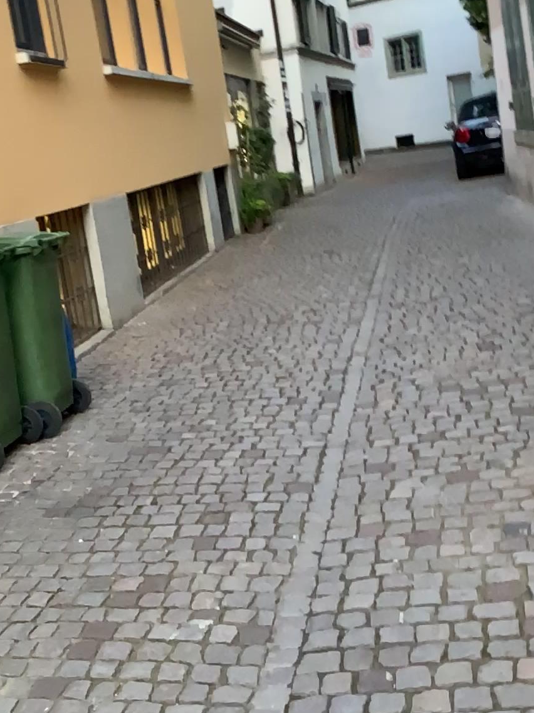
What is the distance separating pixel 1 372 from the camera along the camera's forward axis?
464 cm

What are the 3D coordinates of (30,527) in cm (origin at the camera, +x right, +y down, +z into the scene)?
(-91, 65, 387)

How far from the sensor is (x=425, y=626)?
2.84 meters

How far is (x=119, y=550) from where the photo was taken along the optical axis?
359 centimetres

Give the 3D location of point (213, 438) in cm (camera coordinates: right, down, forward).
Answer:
(-25, 38, 472)

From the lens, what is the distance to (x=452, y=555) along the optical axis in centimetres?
322

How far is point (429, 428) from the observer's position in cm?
445

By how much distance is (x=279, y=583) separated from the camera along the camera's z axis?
3.22m

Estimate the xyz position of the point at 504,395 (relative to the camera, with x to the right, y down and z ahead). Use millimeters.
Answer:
(1079, 172, 4708)

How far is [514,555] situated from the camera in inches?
124

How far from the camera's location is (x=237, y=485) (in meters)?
4.11

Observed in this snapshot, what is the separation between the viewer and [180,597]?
3.20 m
